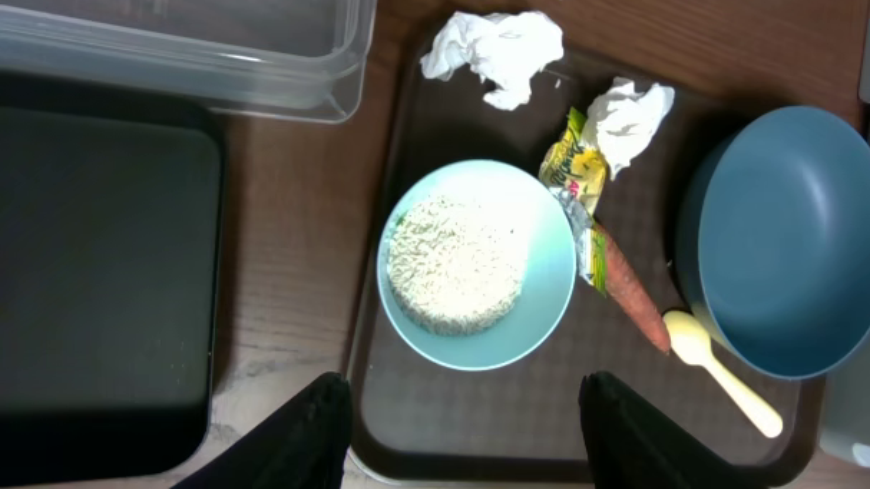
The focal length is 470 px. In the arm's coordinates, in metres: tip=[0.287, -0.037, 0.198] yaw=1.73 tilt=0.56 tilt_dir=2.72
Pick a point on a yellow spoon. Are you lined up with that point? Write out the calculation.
Yellow spoon: pixel (690, 336)
Where the gripper would land: (352, 286)
Error right in the image ≈ 0.248 m
Error up in the image ≈ -0.044 m
Image right, in the arm's axes = (cos(yaw), sin(yaw)) = (cos(1.73), sin(1.73)) = (-0.159, 0.987)
Image up, in the arm's axes = (-sin(yaw), cos(yaw)) = (-0.987, -0.159)
Move = error right × image right + error up × image up = 0.248 × (-0.159, 0.987) + (-0.044) × (-0.987, -0.159) = (0.004, 0.252) m
New position = tip + move = (0.287, -0.037) + (0.004, 0.252) = (0.291, 0.215) m
Length of the move = √(0.004² + 0.252²) = 0.252 m
Lined up (within 0.02 m)? 0.252 ≥ 0.02, so no
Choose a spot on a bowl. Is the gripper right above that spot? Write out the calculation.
Bowl: pixel (489, 350)
Where the gripper would land: (352, 286)
Error right in the image ≈ 0.078 m
Error up in the image ≈ -0.038 m
Image right, in the arm's axes = (cos(yaw), sin(yaw)) = (cos(1.73), sin(1.73)) = (-0.159, 0.987)
Image up, in the arm's axes = (-sin(yaw), cos(yaw)) = (-0.987, -0.159)
Move = error right × image right + error up × image up = 0.078 × (-0.159, 0.987) + (-0.038) × (-0.987, -0.159) = (0.025, 0.083) m
New position = tip + move = (0.287, -0.037) + (0.025, 0.083) = (0.312, 0.046) m
Length of the move = √(0.025² + 0.083²) = 0.087 m
Lined up (within 0.02 m)? 0.087 ≥ 0.02, so no
